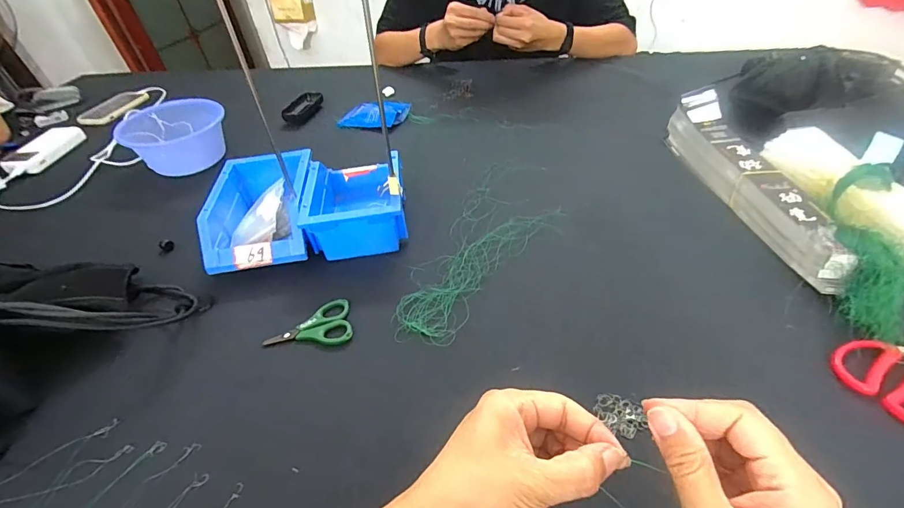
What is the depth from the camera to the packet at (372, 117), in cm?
83.3
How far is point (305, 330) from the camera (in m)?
0.466
